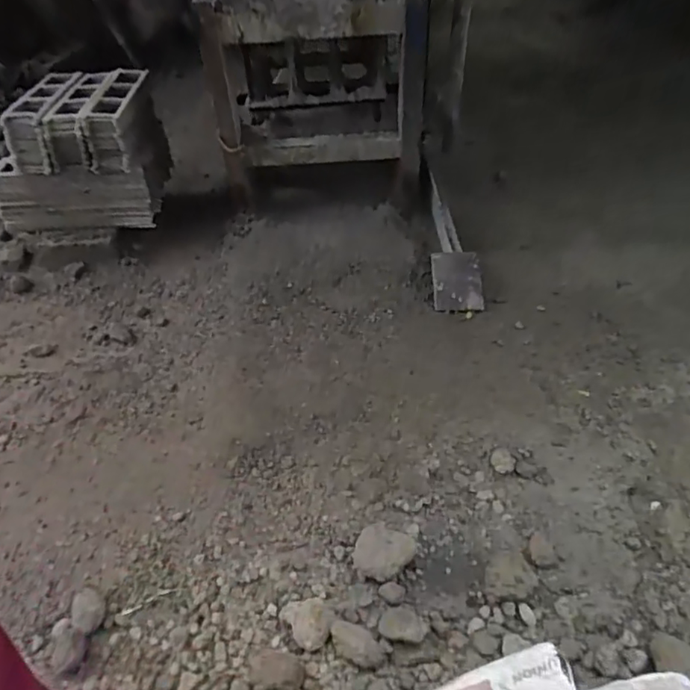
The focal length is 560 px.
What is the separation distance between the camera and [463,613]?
853mm

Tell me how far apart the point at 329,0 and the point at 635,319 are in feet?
3.40

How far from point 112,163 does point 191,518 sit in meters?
0.96

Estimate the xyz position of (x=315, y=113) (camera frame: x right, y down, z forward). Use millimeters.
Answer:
(-96, -751, 1800)

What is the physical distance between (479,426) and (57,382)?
94.4 cm

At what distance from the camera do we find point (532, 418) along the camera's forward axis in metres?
1.11

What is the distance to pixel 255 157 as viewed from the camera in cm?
155.5

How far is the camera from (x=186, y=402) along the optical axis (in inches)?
46.48

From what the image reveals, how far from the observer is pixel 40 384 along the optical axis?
4.171ft

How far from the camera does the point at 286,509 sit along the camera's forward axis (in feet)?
3.28

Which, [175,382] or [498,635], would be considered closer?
[498,635]

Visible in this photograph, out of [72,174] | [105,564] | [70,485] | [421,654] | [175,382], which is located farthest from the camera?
[72,174]

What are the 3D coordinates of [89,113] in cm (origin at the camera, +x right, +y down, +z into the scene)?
(-63.6, -57.7, 138.3)

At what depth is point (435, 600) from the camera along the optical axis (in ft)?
2.86

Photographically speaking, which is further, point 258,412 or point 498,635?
point 258,412

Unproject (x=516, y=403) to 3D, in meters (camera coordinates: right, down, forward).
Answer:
(0.349, 0.119, 1.133)

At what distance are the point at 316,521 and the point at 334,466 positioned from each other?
11.6cm

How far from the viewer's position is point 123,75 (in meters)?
1.60

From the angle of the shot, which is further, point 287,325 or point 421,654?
point 287,325

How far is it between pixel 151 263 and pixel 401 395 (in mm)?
840

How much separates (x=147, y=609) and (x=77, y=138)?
1.13 m

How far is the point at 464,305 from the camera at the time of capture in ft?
4.46

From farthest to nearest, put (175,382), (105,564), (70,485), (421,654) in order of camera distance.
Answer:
(175,382) → (70,485) → (105,564) → (421,654)
